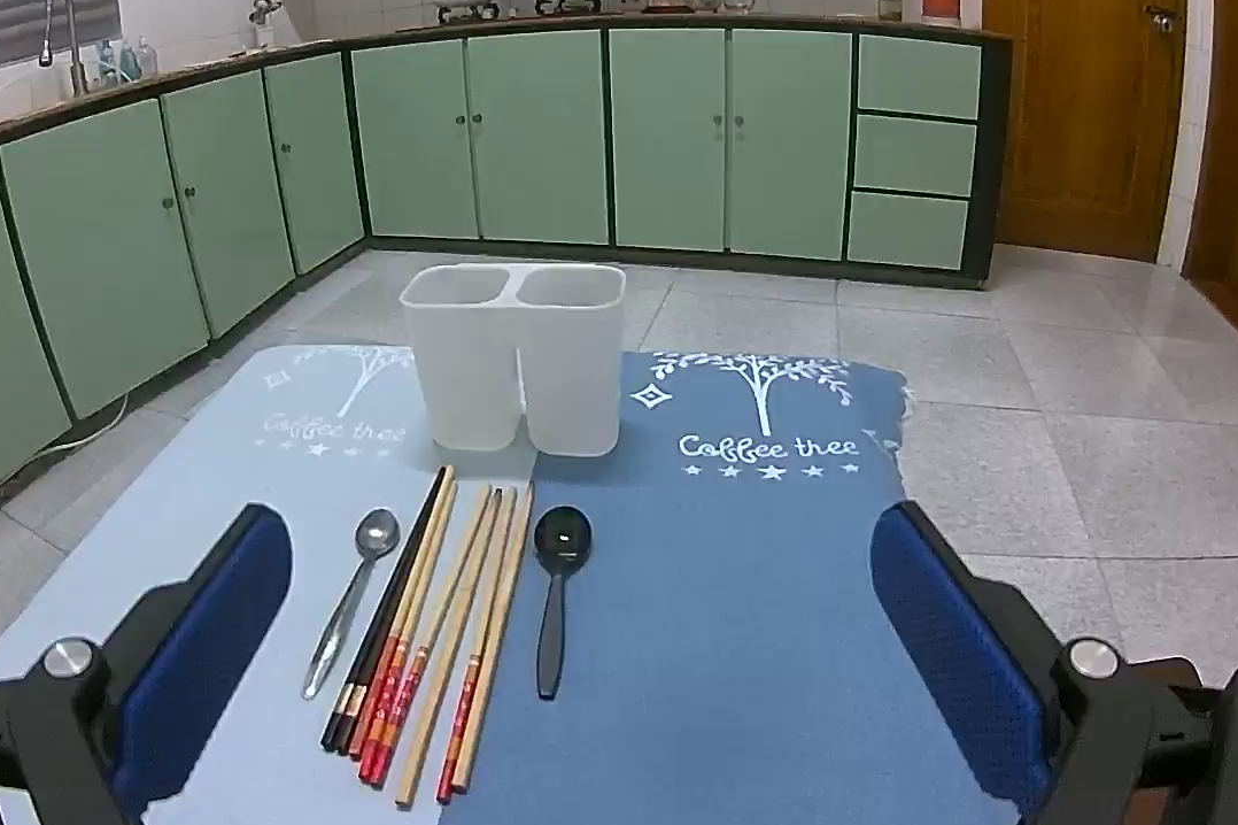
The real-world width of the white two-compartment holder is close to 6 in.
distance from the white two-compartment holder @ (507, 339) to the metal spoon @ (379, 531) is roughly 6 in
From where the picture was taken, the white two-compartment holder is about 19 in away.
